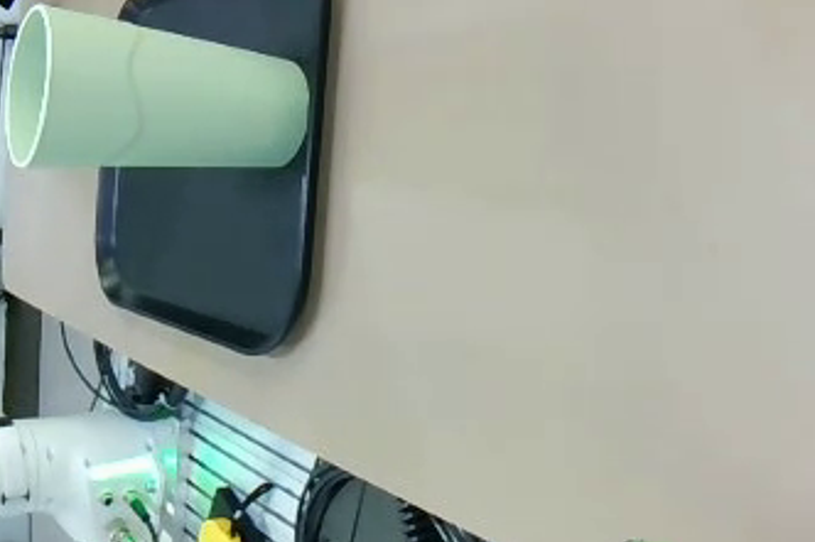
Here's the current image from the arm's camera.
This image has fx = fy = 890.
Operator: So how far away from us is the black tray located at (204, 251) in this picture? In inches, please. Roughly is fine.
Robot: 24 inches from the camera.
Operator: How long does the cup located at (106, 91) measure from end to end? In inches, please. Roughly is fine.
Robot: That's around 7 inches.
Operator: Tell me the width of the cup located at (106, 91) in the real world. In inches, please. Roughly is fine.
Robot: That'd be about 3 inches.
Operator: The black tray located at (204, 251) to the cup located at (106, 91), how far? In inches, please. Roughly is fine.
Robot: Looks like 8 inches.
